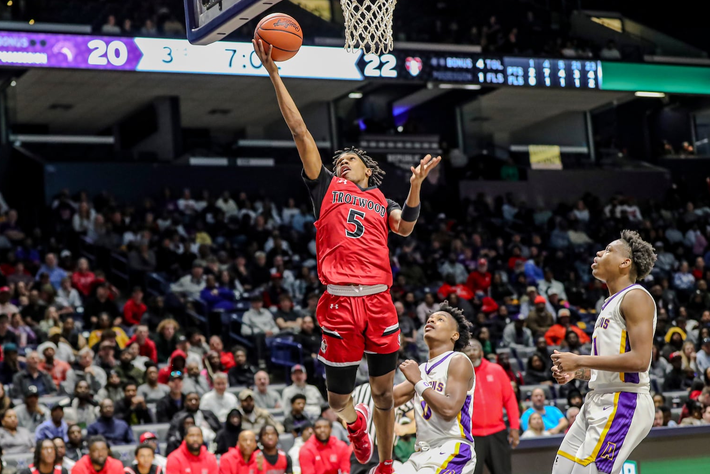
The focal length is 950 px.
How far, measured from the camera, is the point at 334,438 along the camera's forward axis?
1033cm

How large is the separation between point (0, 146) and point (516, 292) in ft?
36.4

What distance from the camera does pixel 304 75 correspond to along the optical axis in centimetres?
1716

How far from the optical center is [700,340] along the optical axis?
15.6 meters

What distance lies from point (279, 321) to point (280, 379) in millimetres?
1018

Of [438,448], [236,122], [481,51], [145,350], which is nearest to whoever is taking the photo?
[438,448]

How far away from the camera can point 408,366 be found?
218 inches

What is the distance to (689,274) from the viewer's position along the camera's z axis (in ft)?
62.6

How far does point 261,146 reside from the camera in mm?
23276

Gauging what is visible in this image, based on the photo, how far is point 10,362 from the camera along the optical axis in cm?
1142

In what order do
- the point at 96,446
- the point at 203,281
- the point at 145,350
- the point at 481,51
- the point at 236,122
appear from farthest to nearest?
the point at 236,122 → the point at 481,51 → the point at 203,281 → the point at 145,350 → the point at 96,446

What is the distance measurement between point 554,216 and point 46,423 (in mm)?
14466

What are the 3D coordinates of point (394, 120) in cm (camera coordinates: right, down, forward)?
(99, -294, 2407)

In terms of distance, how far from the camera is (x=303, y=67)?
17.2m

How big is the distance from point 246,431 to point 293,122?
5.23 m

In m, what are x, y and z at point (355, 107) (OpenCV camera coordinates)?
(0.01, -3.23, 23.78)

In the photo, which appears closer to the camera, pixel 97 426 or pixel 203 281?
pixel 97 426

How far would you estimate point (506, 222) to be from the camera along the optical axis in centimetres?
2201

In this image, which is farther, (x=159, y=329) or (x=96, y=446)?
(x=159, y=329)

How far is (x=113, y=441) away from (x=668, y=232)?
15005mm

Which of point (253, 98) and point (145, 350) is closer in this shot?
point (145, 350)

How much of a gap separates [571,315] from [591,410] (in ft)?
40.1

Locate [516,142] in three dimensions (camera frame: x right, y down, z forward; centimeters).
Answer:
(481, -282, 2831)
